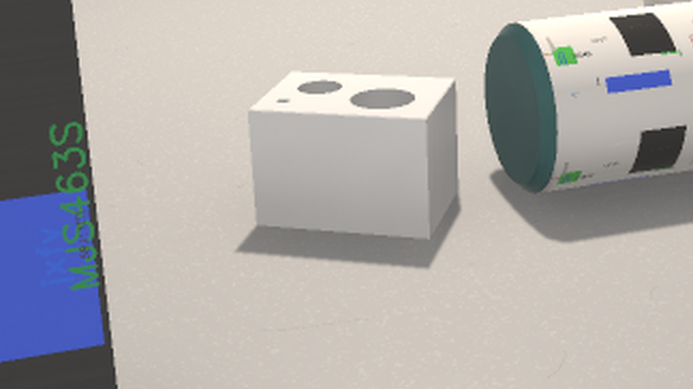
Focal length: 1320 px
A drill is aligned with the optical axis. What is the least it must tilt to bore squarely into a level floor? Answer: 68 deg
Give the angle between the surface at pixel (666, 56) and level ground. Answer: 49 deg
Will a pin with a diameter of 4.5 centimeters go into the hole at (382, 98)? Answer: nope
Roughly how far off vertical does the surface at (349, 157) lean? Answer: 0 deg
